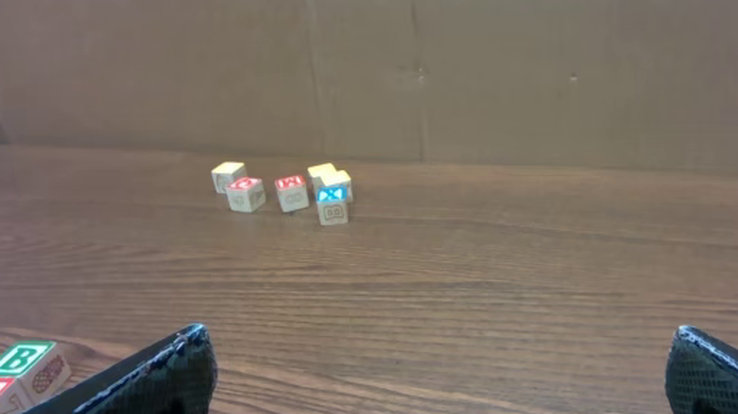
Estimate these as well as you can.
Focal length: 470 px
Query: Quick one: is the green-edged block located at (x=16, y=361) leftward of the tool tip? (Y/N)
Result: Y
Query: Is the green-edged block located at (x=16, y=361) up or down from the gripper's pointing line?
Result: It's down.
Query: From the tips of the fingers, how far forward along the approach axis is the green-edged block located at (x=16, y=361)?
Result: About 6.2 in, forward only.
